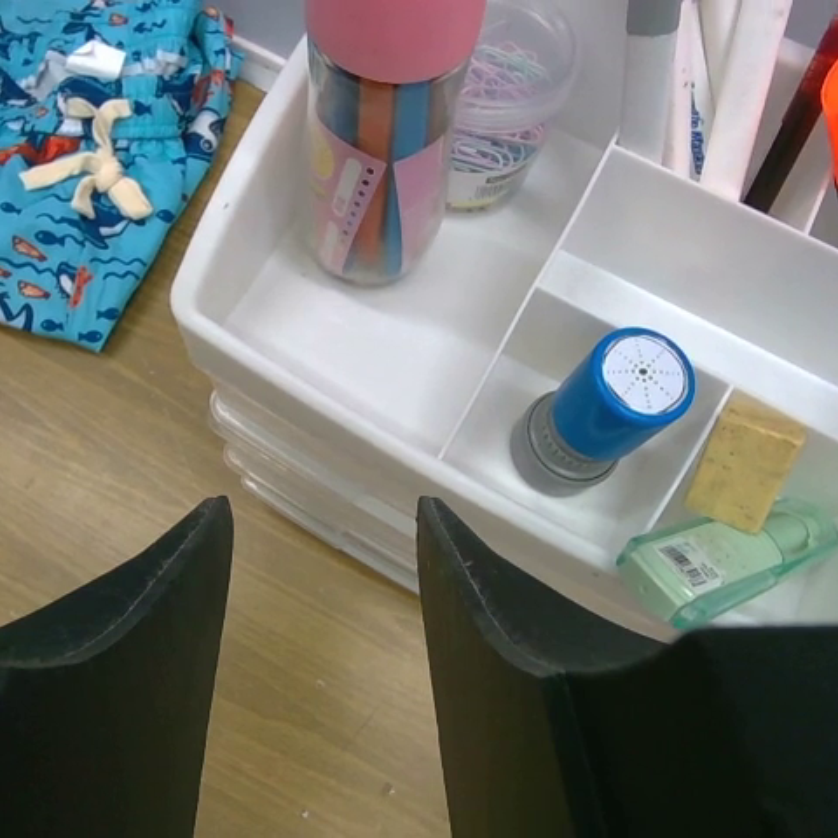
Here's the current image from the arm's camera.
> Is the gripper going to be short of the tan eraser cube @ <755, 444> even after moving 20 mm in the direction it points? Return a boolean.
True
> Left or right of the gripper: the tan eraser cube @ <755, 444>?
Right.
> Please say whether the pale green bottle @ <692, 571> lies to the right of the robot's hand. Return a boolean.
True
